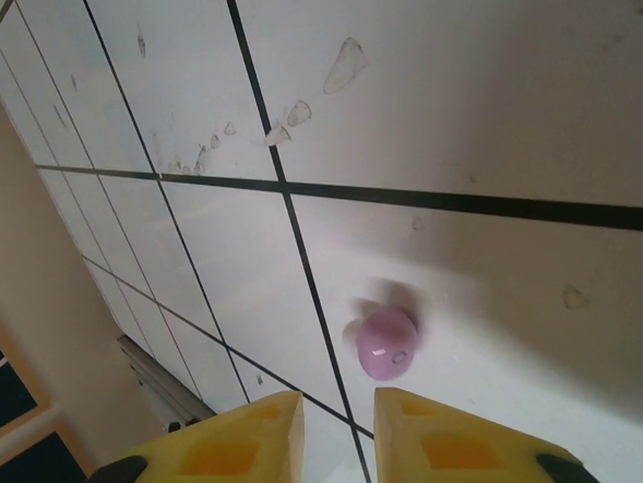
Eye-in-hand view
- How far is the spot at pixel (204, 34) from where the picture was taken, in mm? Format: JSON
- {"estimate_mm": 127}
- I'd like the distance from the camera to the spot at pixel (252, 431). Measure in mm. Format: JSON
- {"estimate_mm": 71}
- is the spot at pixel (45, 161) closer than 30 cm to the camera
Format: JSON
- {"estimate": false}
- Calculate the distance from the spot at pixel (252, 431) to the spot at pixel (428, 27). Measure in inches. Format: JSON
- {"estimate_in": 3.0}
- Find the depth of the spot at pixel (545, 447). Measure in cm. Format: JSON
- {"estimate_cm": 6.4}
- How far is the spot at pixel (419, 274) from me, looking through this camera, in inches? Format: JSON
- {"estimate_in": 4.2}
